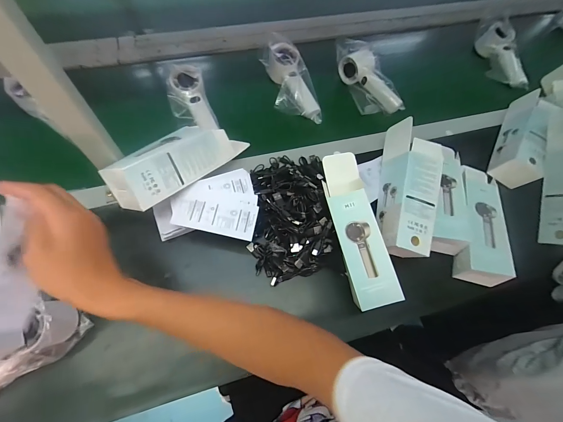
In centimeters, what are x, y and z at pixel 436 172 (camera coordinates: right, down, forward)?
(25.1, -6.2, 44.2)

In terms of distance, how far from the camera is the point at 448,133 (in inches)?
22.78

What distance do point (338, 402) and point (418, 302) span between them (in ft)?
2.157

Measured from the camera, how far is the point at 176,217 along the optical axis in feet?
1.275

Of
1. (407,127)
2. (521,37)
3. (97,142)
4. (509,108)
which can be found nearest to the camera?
(97,142)

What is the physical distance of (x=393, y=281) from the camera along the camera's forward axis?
364 millimetres

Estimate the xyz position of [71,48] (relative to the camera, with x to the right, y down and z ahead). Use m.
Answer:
(-0.450, -0.348, 0.581)

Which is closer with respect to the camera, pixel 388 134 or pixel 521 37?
pixel 388 134

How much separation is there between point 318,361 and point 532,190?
0.498 m

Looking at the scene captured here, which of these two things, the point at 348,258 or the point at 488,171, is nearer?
the point at 348,258

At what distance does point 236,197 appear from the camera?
41.3 centimetres

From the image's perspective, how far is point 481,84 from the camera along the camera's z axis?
27.94 inches

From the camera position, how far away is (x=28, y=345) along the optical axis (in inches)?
12.36

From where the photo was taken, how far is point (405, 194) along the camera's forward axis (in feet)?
1.370

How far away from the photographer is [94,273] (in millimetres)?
247

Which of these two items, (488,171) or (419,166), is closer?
(419,166)

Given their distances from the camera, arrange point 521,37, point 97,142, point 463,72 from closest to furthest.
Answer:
point 97,142, point 463,72, point 521,37

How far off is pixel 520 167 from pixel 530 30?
76.5cm

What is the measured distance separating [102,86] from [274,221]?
0.495 meters

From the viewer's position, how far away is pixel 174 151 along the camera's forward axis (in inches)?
14.88

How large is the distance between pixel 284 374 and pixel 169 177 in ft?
0.931

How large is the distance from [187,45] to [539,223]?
0.787 meters

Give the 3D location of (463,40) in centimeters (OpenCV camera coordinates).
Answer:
(48.8, -45.7, 73.5)
